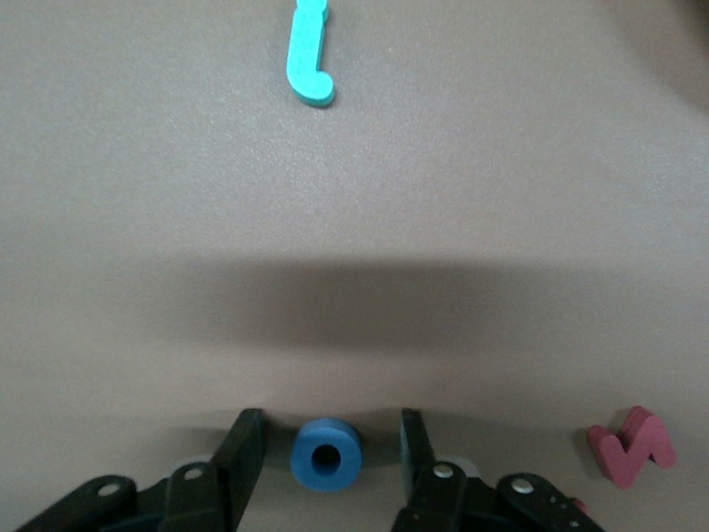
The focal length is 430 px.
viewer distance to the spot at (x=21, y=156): 14.0 centimetres
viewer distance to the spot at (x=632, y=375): 15.9 centimetres
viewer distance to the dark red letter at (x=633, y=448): 15.0 centimetres
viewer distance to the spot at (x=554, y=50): 14.2 centimetres
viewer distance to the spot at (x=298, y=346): 15.2 centimetres
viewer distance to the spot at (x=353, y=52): 14.0 centimetres
